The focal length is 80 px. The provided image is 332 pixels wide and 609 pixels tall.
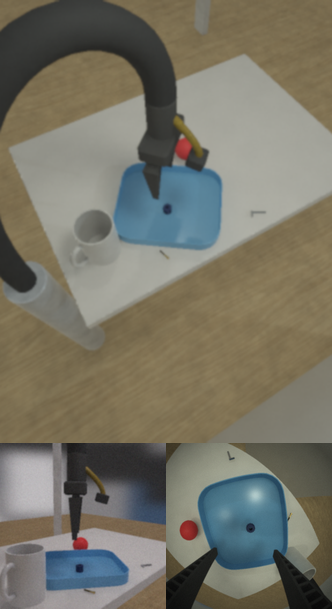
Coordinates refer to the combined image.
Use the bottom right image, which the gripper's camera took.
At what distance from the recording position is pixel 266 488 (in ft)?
0.562

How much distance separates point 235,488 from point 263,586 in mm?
390

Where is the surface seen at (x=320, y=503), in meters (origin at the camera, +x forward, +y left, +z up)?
(0.798, -1.129, 0.354)

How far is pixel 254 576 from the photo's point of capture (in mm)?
249

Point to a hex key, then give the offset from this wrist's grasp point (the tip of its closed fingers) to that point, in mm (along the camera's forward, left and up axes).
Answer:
[230, 456], offset (39, 44, 224)

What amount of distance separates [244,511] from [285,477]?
2.253ft

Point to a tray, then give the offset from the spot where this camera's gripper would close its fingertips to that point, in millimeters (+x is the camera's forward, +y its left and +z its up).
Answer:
(240, 510), offset (80, 15, 77)

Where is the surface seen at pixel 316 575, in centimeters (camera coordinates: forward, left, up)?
(127.3, -194.4, -139.8)

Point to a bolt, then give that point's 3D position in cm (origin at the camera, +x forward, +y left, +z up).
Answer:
[289,516], at (18.8, -11.1, 2.5)

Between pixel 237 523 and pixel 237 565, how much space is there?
0.436 feet

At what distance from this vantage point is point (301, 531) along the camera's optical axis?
0.205 m

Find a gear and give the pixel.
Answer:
[250,529]

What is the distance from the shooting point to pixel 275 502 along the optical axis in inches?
7.10

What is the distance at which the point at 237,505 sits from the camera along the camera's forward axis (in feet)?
0.597

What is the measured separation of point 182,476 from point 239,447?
0.951 m

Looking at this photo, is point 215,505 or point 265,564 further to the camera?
point 265,564

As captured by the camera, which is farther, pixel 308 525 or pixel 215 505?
pixel 308 525

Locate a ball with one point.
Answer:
(189, 530)

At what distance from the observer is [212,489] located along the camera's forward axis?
168 mm

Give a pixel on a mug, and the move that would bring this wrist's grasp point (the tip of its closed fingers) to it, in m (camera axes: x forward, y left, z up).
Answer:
[300, 562], offset (0.039, -0.131, -0.049)

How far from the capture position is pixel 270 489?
17.2 cm

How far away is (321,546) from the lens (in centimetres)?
100.5
